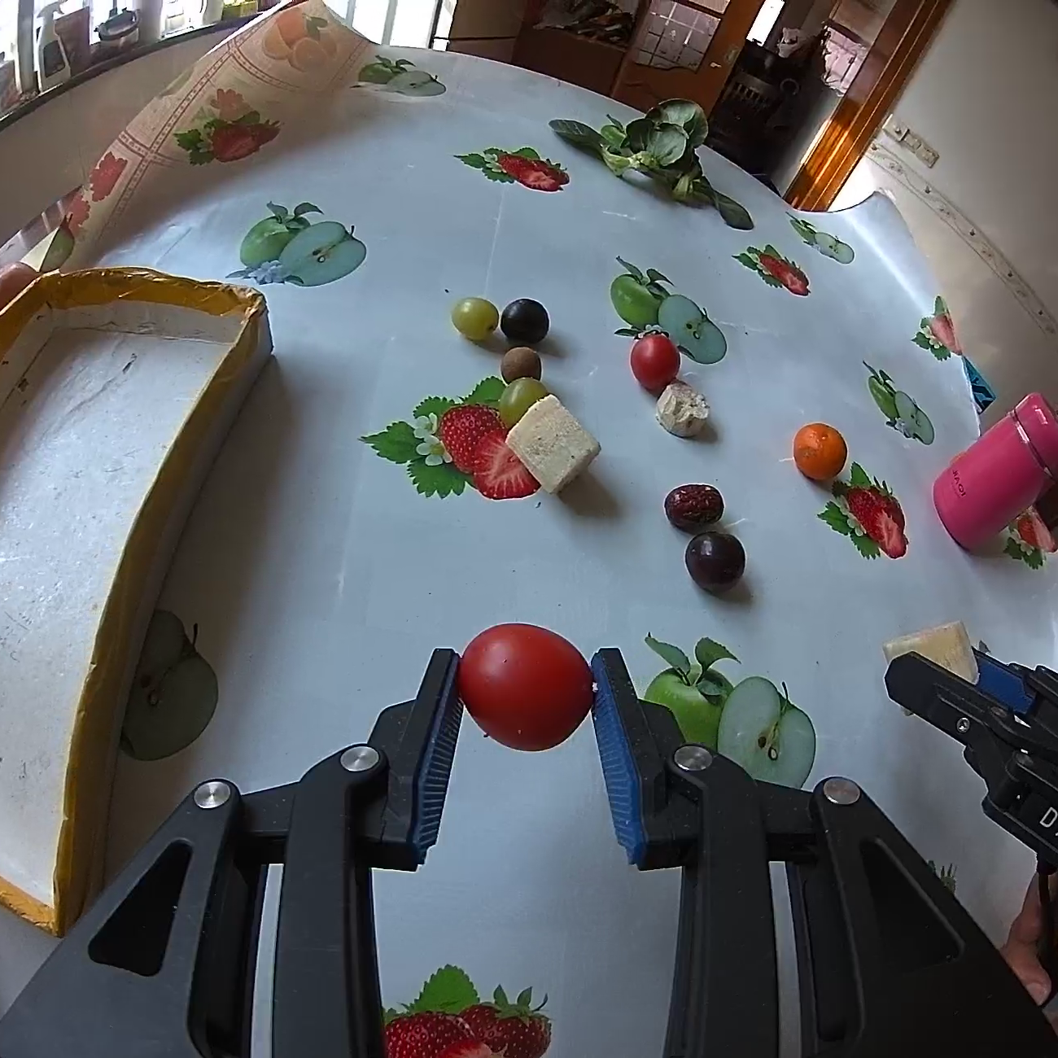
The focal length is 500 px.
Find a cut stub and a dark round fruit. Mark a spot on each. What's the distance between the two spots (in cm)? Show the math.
Cut stub: pixel (681, 408), depth ≈ 26.4 cm
Dark round fruit: pixel (525, 321), depth ≈ 26.3 cm
Offset across the image ≈ 10.0 cm
Depth offset = 26.4 - 26.3 = 0.1 cm
Total distance = √(offset across the image² + depth offset²) = √(10.0² + 0.1²) = 10.0 cm
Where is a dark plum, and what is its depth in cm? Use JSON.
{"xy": [714, 561], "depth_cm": 21.1}
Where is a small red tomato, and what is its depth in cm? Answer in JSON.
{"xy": [654, 360], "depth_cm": 26.9}
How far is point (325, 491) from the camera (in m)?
0.207
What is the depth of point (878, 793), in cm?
18.3
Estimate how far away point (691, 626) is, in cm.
21.3
